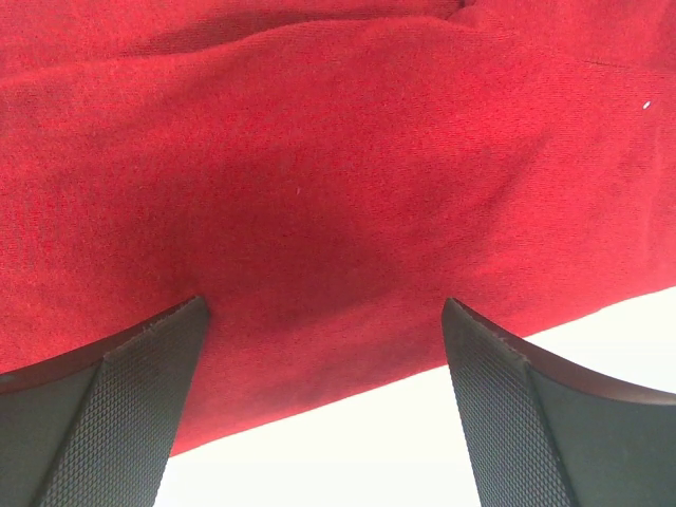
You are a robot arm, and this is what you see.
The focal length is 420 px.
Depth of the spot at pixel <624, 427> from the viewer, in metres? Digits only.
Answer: 0.053
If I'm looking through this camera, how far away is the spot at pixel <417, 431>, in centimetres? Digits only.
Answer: 19.3
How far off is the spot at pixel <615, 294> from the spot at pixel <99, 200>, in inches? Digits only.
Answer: 8.7
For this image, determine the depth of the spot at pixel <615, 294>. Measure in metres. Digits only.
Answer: 0.195
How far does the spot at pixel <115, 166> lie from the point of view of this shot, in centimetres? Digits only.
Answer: 13.0
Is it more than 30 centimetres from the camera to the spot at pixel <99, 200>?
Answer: no
